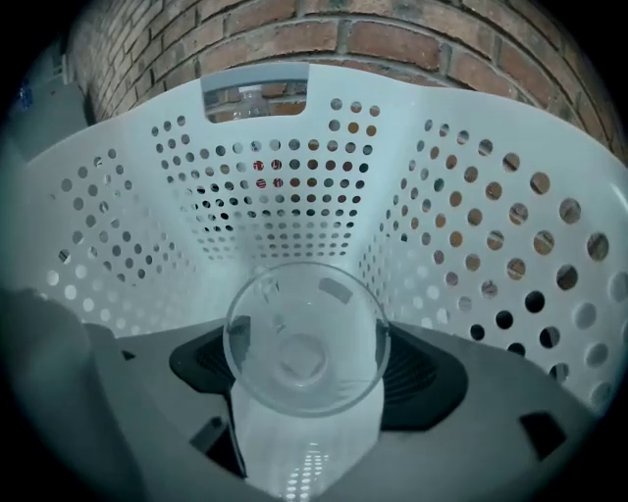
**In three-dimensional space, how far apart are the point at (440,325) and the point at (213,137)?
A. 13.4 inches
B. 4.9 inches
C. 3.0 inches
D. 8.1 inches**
D.

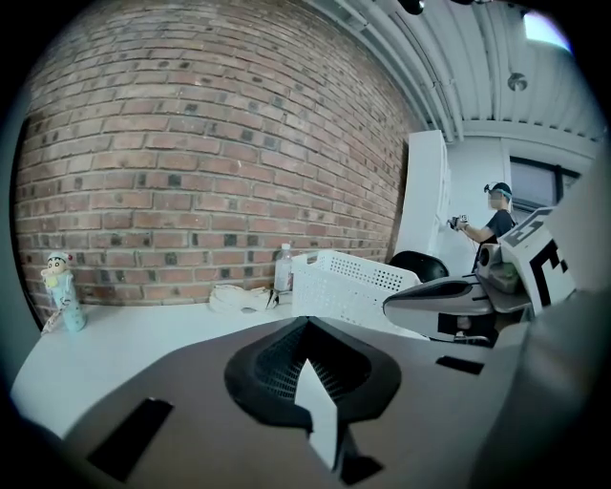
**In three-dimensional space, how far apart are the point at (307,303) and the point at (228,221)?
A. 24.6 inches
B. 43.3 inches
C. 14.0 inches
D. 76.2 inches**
C.

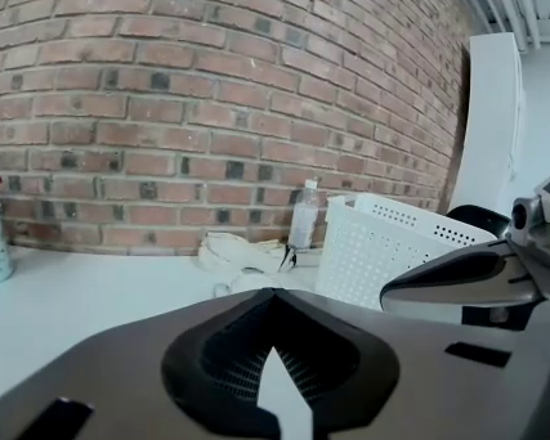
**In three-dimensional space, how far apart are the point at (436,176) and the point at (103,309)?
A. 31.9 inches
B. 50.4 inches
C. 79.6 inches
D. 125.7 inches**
B.

